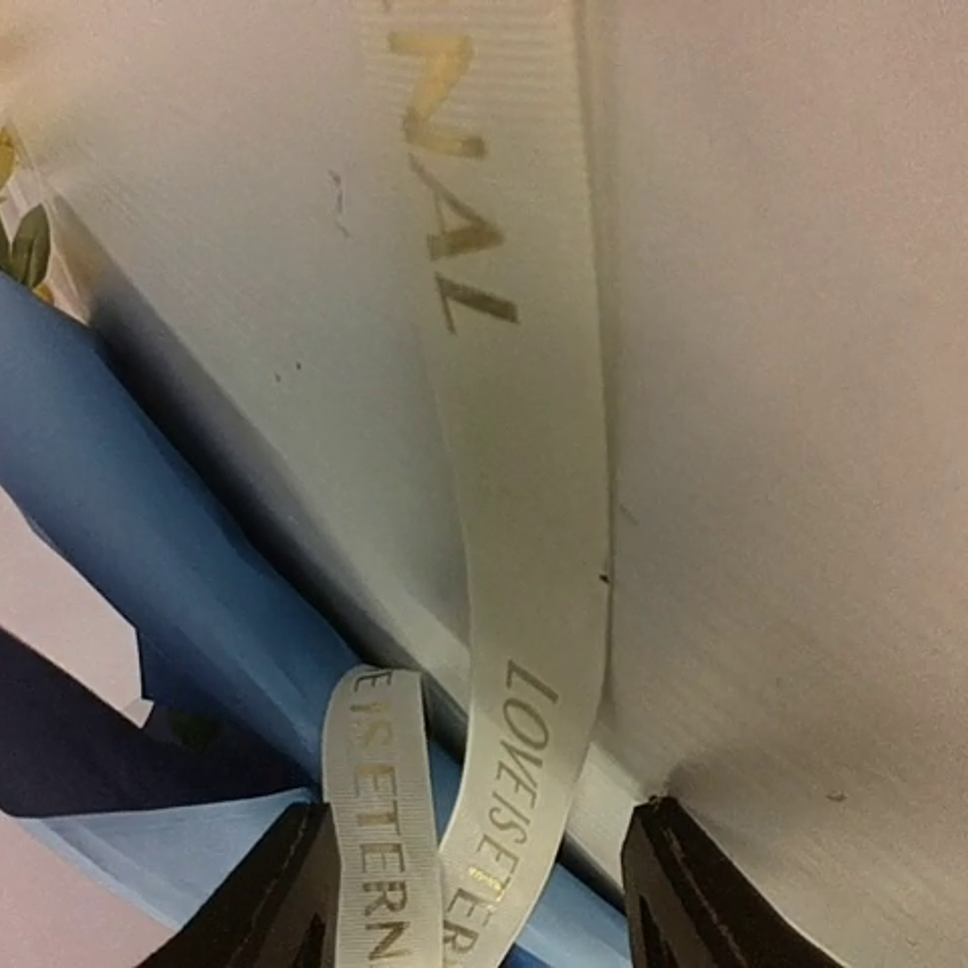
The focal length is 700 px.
Could you tell me the side and height adjustment to line the gripper up with the cream-white printed ribbon at (474, 79)?
left: 0.3 centimeters, then up: 9.4 centimeters
Say the depth of the cream-white printed ribbon at (474, 79).
4.1 centimeters
